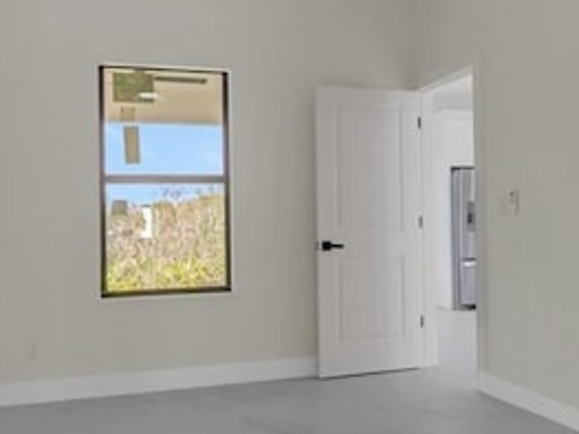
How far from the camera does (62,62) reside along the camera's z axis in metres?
4.64

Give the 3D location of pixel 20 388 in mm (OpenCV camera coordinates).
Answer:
(-1710, 1106, 4432)

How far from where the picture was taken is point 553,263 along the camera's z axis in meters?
3.68

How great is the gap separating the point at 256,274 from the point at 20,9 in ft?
7.60

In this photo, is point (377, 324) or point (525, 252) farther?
point (377, 324)

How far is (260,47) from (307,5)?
0.49 metres

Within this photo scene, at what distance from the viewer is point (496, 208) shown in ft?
13.7

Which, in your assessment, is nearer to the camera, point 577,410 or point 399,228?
point 577,410

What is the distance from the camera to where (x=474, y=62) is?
442 cm

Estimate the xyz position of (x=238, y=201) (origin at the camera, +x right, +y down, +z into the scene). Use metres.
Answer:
(-0.35, -0.10, 4.91)

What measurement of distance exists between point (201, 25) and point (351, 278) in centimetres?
208

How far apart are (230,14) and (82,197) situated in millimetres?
1645

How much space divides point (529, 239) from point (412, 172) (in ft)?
4.75

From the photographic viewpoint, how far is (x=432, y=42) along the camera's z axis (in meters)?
5.01

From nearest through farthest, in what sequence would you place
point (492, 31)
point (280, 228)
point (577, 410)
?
point (577, 410) → point (492, 31) → point (280, 228)

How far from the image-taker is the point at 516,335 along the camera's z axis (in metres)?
3.99

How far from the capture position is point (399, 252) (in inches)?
202

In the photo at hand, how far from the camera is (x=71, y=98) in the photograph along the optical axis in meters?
4.65

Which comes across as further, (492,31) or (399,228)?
(399,228)

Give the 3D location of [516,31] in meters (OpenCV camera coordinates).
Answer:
(1.32, -1.07, 3.99)

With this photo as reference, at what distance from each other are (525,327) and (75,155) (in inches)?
120

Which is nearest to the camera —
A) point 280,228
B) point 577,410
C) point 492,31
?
point 577,410

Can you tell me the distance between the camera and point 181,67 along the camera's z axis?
4.87 meters
